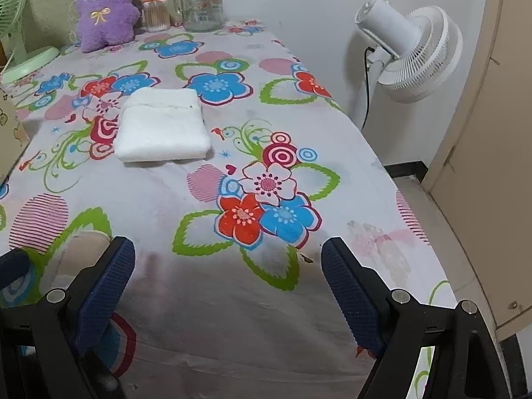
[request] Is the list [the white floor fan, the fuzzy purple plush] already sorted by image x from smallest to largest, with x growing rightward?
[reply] no
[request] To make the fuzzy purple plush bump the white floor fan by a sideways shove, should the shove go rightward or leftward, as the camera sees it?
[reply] rightward
